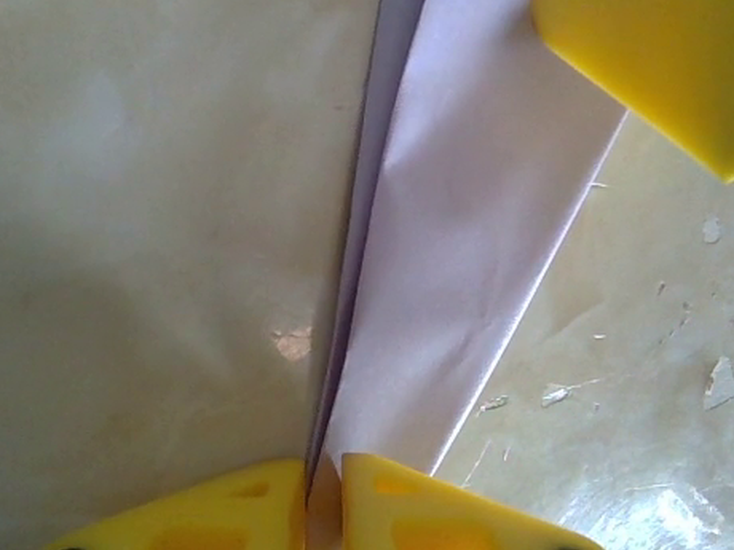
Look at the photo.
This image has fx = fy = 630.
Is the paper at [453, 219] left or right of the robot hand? right
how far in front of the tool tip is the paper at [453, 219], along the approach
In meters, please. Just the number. 0.021
